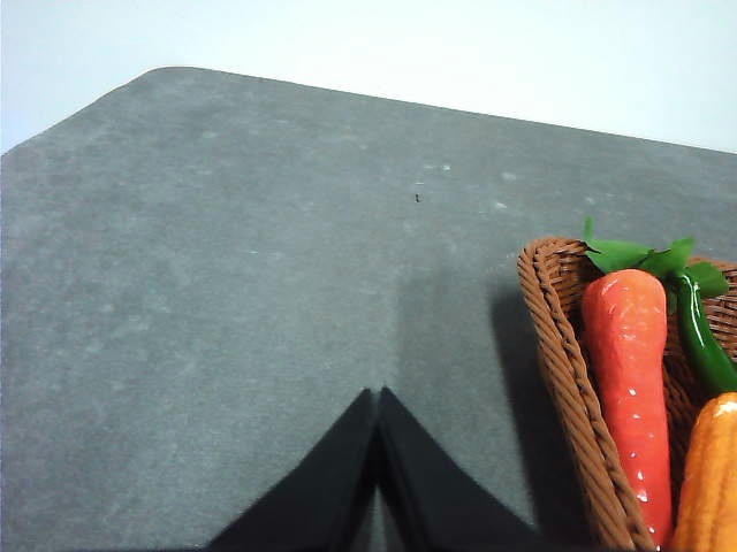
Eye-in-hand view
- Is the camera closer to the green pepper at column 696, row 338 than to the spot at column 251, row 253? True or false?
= True
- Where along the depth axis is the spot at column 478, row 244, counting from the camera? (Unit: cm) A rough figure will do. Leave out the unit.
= 43
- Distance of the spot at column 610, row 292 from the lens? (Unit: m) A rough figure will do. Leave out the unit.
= 0.27
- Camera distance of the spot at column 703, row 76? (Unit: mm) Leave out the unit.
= 685
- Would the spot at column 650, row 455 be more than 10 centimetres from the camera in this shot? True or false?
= True
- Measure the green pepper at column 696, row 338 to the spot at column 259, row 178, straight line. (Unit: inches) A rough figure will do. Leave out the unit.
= 14
